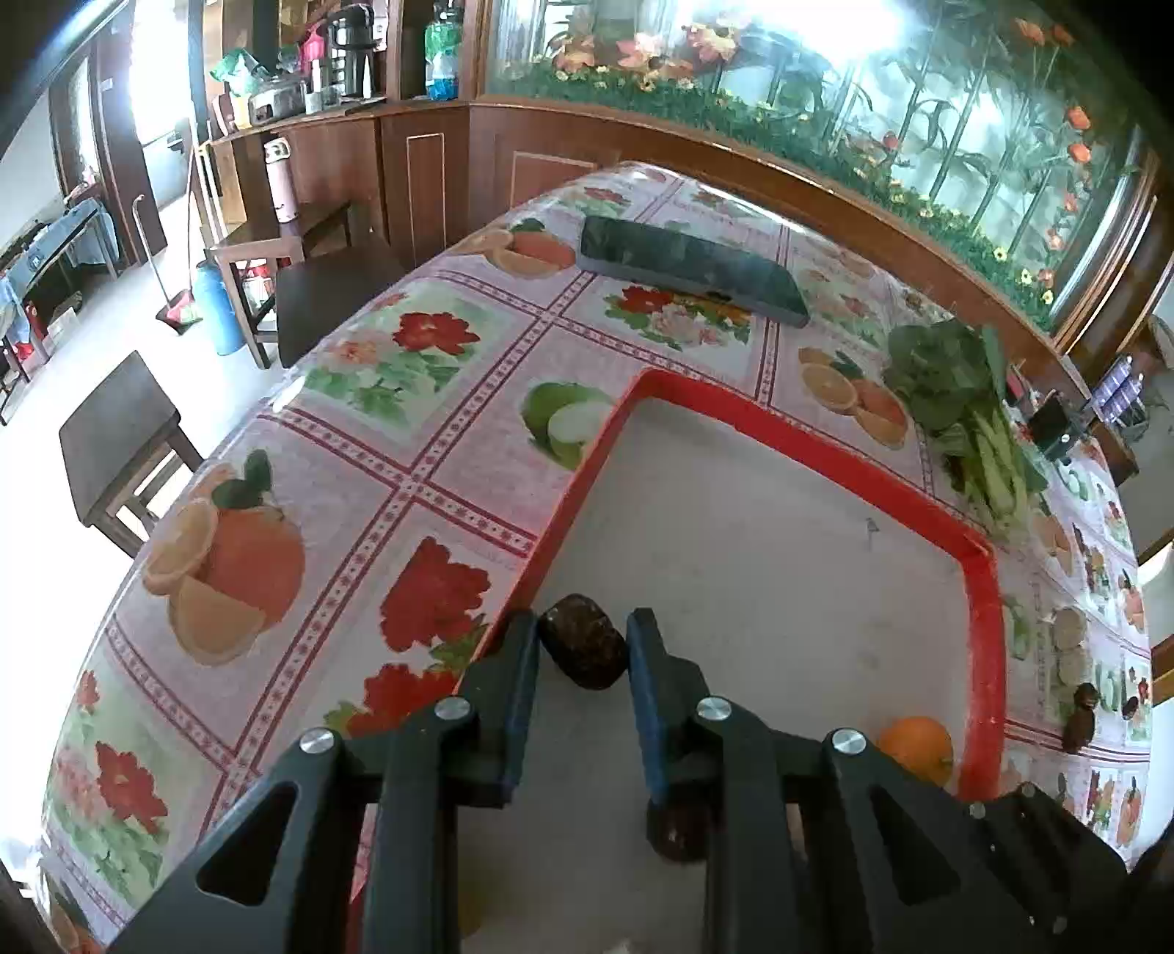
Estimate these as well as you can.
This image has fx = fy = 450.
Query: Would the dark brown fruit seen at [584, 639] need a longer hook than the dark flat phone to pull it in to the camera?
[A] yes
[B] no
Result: B
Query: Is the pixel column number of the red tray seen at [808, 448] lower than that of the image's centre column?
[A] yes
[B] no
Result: B
